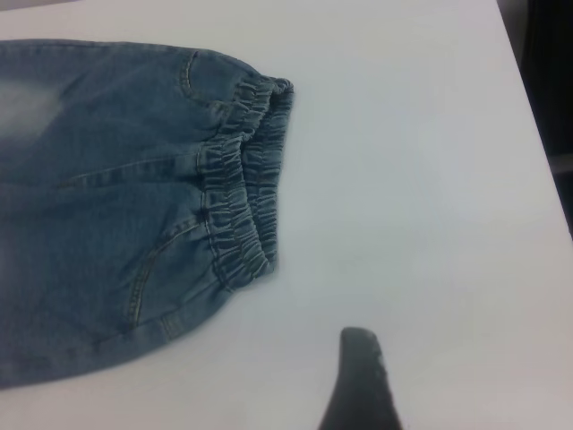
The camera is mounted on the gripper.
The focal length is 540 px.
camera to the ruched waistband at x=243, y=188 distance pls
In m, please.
About 0.509 metres.

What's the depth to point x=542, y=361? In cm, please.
Looks like 39.8 centimetres.

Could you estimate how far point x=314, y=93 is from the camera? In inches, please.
It's about 22.5 inches away.

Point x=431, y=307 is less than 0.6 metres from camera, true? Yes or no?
yes

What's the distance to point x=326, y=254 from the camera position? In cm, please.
Approximately 46.8 centimetres.

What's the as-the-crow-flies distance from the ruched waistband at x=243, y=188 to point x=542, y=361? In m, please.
Around 0.283 metres.

